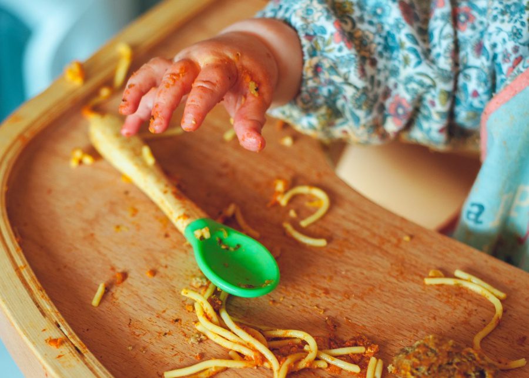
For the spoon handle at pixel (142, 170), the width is 16 mm.
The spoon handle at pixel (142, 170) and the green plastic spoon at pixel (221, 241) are 67 mm apart.
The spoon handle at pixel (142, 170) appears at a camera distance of 447 mm.
